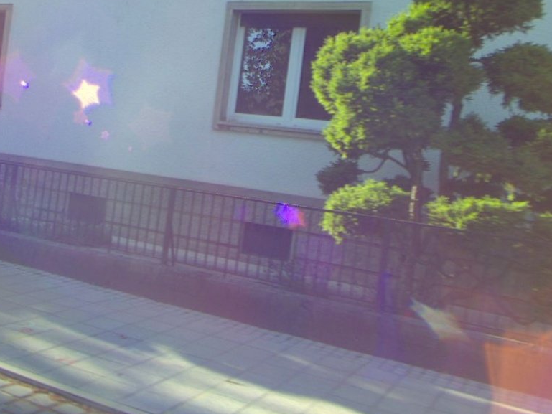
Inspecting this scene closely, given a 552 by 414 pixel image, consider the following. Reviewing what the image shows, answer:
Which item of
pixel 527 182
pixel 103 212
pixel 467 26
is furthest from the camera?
pixel 103 212

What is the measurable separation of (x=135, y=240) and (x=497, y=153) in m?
5.78

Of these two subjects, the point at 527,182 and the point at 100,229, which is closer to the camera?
the point at 527,182

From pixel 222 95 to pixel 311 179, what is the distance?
1.71 meters

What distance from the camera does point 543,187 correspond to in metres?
6.10

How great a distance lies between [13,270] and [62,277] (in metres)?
0.54

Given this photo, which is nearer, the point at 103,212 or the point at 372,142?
the point at 372,142

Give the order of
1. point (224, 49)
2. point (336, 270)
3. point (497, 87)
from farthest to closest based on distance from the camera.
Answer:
point (224, 49) > point (336, 270) > point (497, 87)

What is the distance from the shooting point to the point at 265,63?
14.9 meters

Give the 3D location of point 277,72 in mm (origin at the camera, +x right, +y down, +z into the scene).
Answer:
(9, -2803, 15411)

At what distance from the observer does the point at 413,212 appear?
22.7 feet

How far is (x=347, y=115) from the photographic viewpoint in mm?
6343

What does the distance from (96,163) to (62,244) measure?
99.9 inches

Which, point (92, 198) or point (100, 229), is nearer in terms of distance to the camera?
point (100, 229)

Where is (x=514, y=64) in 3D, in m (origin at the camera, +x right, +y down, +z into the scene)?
(1.99, -1.17, 6.41)

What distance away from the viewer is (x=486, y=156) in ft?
19.7

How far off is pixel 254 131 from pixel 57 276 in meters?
3.61

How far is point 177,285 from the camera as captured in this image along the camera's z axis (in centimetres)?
677

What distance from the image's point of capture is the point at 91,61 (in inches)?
424

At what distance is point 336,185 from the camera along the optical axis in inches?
300

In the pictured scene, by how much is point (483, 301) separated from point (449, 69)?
337cm

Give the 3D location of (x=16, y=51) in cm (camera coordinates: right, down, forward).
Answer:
(-436, -253, 1135)

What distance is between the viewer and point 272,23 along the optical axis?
9826 mm
